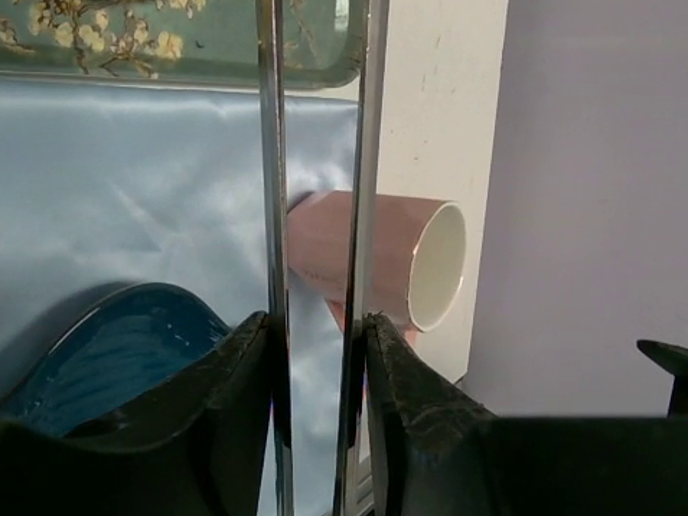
Operator: What's the z-distance of point column 306, row 215 from the camera? No need to be exact.
Robot: Around 38 centimetres.
Operator: Compute the norm of the vector from point column 294, row 345 to point column 199, row 417. No need to be exact.
Robot: Estimated: 35 centimetres.
Operator: Which object, point column 170, row 280 or point column 294, row 345, has more distance to the camera?
Robot: I think point column 294, row 345.
Operator: Okay, point column 199, row 417 versus point column 492, row 287: which one's closer to the camera?
Robot: Point column 199, row 417 sits closer.
Operator: I need the actual distance from point column 306, row 215 to point column 426, row 337, not the on-screen one. No need to be exact.
Robot: About 30 centimetres apart.
Operator: Estimate the distance from the camera to point column 426, row 337. No need to be exact.
Robot: Maybe 64 centimetres.
